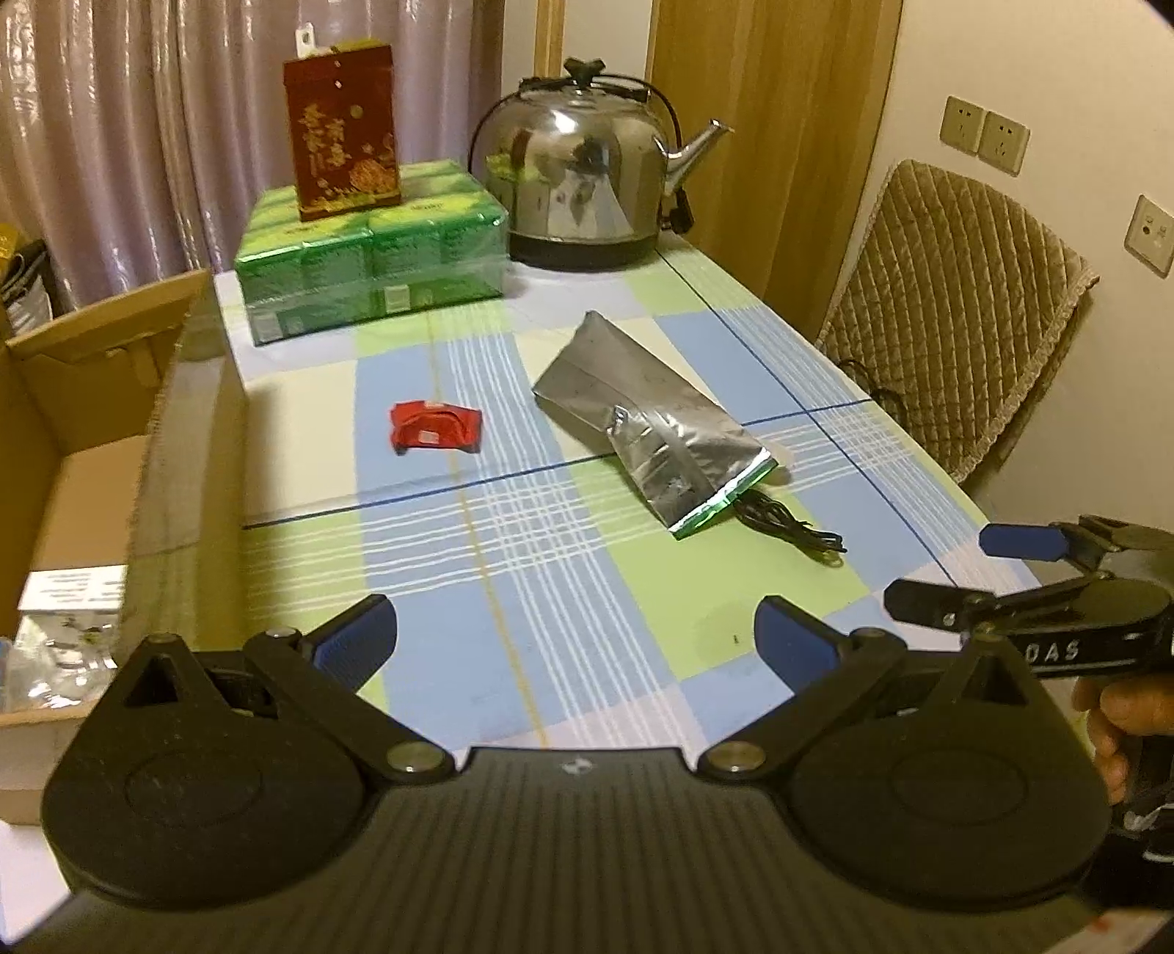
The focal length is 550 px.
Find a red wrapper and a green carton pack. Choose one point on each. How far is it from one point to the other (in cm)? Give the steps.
Red wrapper: at (434, 426), depth ≈ 37.8 cm
Green carton pack: at (374, 263), depth ≈ 45.7 cm
Difference across the image ≈ 18.1 cm
Depth difference = 45.7 - 37.8 = 7.9 cm
Total distance = sqrt(difference across the image^2 + depth difference^2) = sqrt(18.1^2 + 7.9^2) = 19.7 cm
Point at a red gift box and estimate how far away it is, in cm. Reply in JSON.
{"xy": [342, 128], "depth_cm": 39.9}
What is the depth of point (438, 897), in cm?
3.8
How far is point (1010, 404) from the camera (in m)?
0.627
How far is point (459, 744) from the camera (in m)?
0.238
